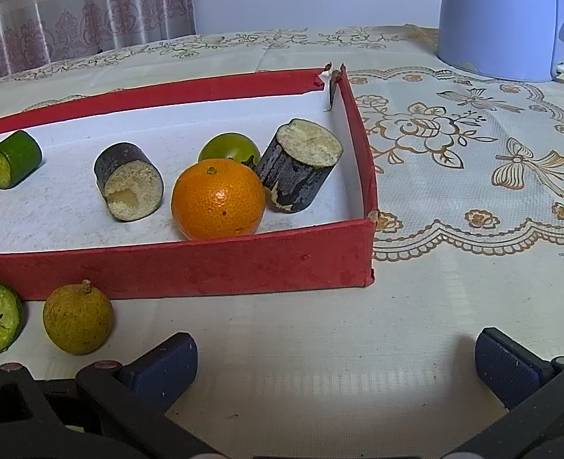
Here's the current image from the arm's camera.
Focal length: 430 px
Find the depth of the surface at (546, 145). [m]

About 0.263 m

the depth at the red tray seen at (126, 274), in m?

About 0.167 m

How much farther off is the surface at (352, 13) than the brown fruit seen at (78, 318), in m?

About 0.875 m

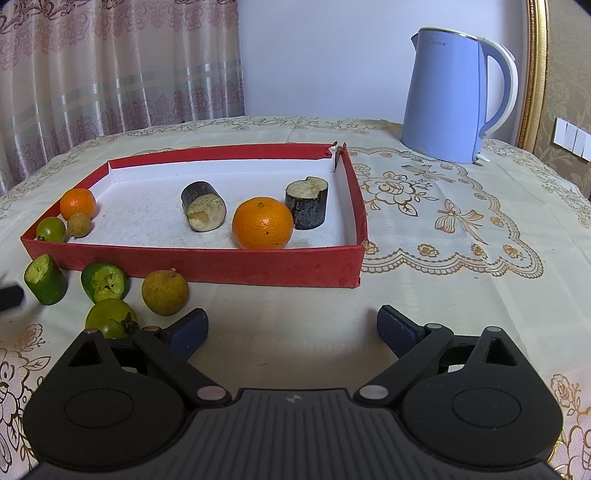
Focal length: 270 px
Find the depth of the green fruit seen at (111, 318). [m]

About 0.120 m

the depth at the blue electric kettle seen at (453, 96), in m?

About 0.335 m

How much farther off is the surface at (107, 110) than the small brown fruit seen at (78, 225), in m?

About 0.539 m

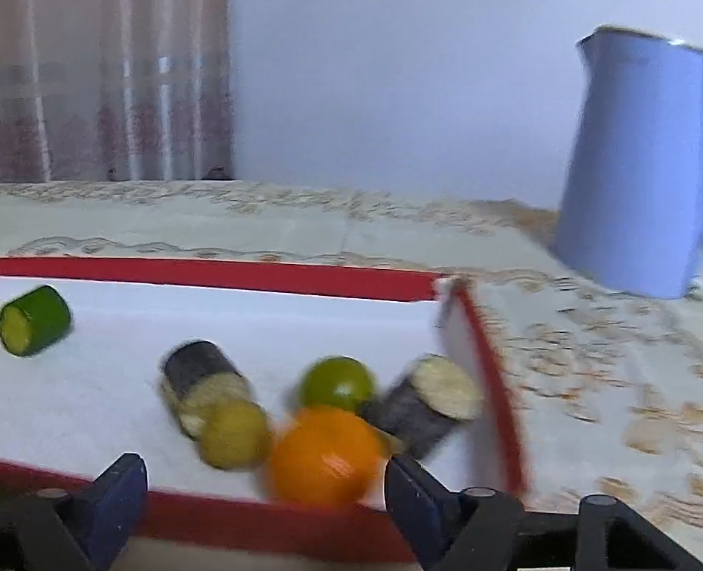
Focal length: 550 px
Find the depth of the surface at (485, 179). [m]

About 1.116 m

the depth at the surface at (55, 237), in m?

About 0.466 m

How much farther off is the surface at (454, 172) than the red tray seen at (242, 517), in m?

About 0.979 m

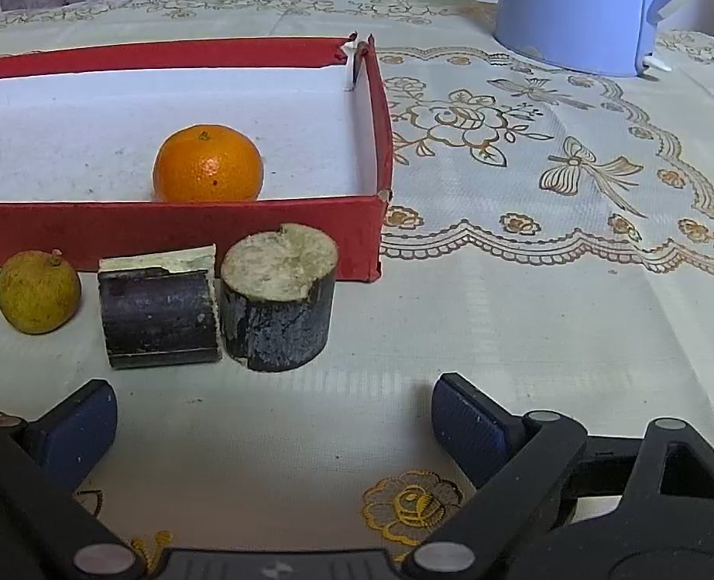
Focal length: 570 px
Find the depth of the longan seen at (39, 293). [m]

About 0.164 m

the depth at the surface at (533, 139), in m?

About 0.310 m

